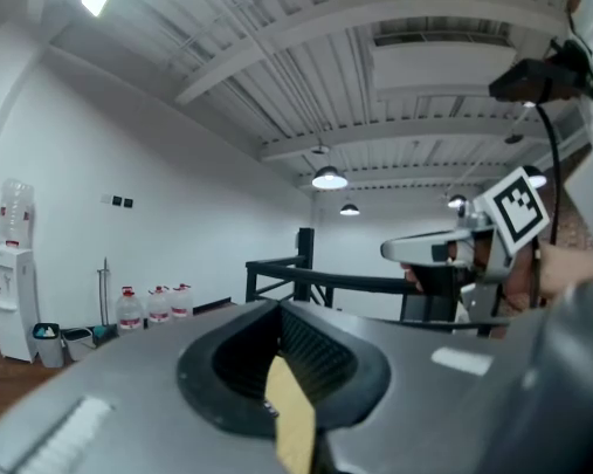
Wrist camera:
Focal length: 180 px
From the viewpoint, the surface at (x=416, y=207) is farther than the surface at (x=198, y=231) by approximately 3.0 m.
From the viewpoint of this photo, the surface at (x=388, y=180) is 4.1 m away.
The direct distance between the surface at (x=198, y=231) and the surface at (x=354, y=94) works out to 2.7 m.
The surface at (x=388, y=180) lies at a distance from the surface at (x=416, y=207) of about 2.0 m.
